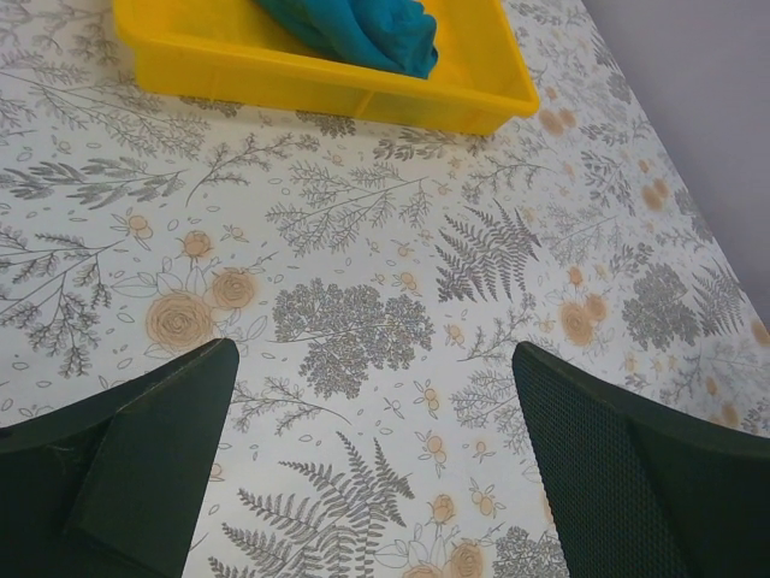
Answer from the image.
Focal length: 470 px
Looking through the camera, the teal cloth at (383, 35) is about 37 cm away.
